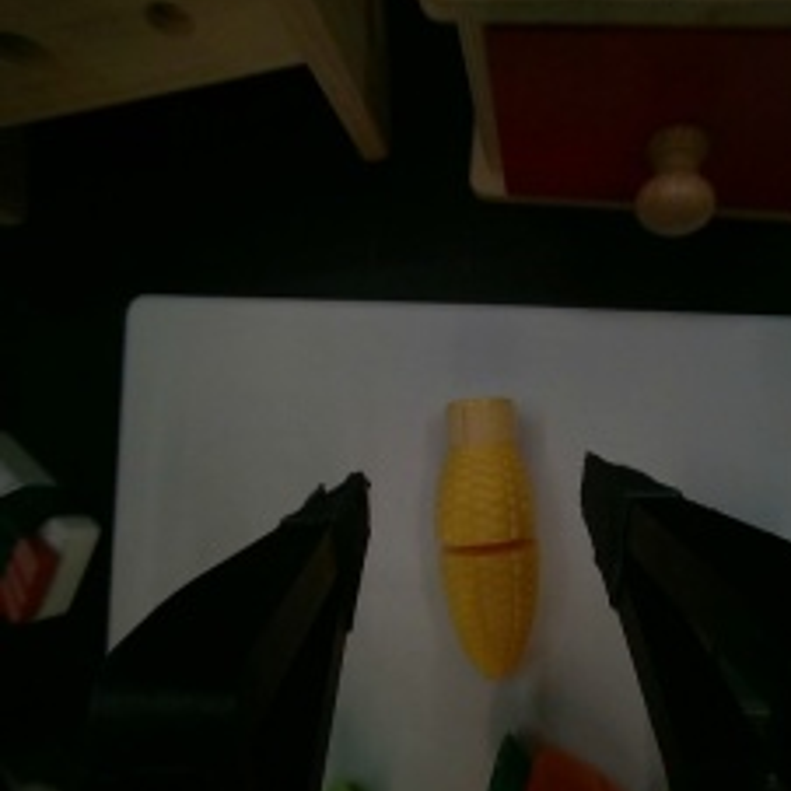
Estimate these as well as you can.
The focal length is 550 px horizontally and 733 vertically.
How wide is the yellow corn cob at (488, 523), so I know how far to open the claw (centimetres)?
Looks like 3.4 cm.
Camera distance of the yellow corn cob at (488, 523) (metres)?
0.196 m.
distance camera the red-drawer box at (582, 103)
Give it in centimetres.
That's 17.0 cm.
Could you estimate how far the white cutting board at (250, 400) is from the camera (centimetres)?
Estimated at 25.6 cm.
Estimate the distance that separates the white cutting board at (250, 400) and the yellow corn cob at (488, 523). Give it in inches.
It comes to 5.0 in.
